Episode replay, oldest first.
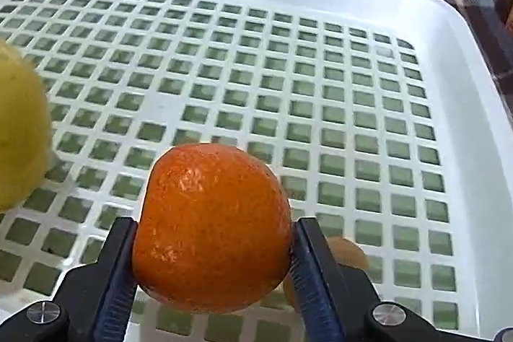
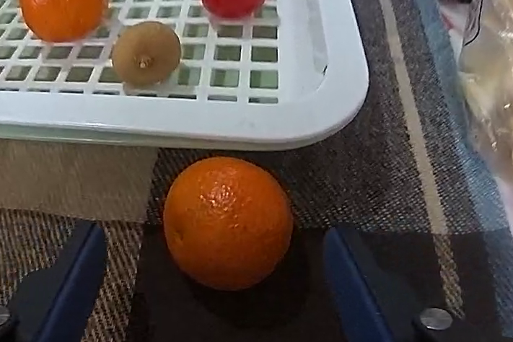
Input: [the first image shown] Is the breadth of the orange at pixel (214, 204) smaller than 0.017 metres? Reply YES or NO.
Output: NO
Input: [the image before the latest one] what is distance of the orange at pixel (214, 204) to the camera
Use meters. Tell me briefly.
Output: Depth: 0.096 metres.
